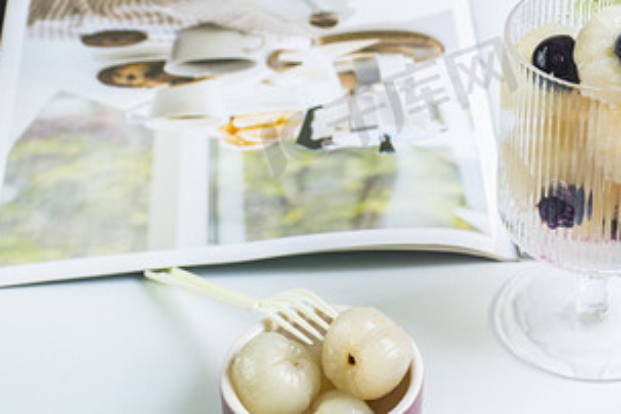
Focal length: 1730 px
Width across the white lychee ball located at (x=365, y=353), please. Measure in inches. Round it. 1 in.
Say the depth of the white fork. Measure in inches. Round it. 23 in.
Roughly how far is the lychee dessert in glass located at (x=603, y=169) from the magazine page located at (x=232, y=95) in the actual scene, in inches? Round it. 8 in.
